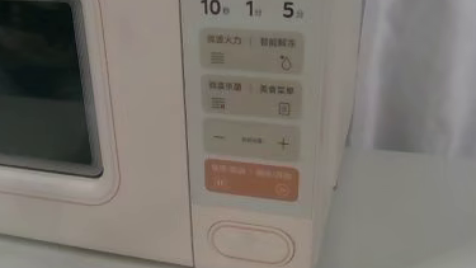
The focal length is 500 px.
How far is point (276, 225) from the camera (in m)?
0.314
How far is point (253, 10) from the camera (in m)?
0.263
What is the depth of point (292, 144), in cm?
28.9
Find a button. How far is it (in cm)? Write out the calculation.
Position in the image: (251, 241)
Edge pixels: (208, 237), (293, 249)
Size in the image = √((293 − 208)² + (249 − 237)²) = 86 px
Actual size ≈ 5.7 cm
Distance = focal length × actual size / size in the image = 500 × 5.7 / 86 = 33.1 cm
